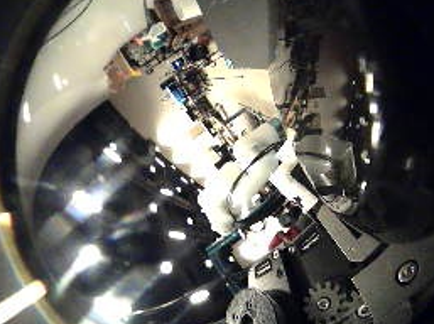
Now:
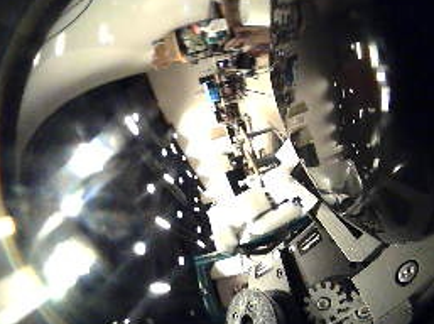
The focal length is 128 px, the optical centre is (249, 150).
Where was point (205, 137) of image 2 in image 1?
[185, 139]
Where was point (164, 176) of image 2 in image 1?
[161, 191]
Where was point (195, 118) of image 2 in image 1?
[169, 125]
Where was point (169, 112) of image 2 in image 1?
[143, 128]
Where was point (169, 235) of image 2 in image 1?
[188, 245]
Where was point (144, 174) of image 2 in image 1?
[142, 197]
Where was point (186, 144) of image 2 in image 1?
[171, 153]
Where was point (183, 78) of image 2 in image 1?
[144, 91]
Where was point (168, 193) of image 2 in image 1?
[171, 205]
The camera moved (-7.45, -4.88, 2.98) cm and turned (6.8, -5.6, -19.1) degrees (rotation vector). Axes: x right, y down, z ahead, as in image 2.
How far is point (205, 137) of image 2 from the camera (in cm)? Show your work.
In image 1: (185, 139)
Lens distortion: too large to triangulate
Depth by eye ≈ 565.1 cm
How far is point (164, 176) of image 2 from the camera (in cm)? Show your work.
In image 1: (161, 191)
Lens distortion: too large to triangulate
Depth by eye ≈ 399.7 cm
